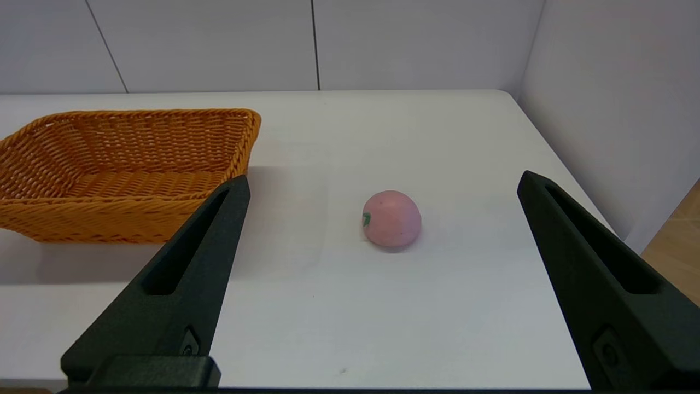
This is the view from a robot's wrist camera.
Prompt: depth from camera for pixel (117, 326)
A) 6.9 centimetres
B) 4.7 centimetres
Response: A) 6.9 centimetres

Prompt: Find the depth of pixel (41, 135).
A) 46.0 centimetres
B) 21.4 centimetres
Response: A) 46.0 centimetres

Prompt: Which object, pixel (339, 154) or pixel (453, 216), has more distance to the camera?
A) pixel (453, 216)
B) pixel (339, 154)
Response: B) pixel (339, 154)

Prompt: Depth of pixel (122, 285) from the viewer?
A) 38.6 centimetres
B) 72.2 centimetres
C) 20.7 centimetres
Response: A) 38.6 centimetres

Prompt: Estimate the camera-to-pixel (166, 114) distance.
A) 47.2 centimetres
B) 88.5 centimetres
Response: A) 47.2 centimetres

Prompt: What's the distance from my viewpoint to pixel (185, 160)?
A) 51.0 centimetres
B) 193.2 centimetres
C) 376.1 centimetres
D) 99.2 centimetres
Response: A) 51.0 centimetres

